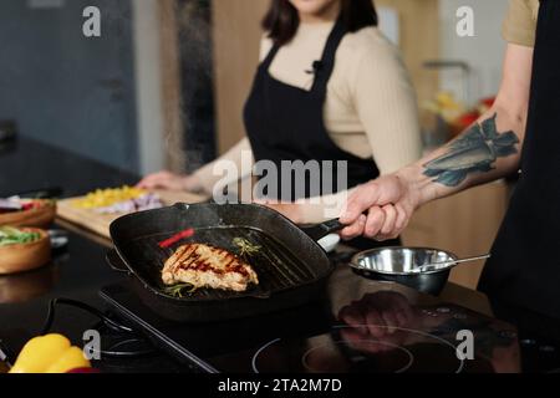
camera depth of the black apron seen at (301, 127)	8.2ft
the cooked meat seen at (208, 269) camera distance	5.3ft
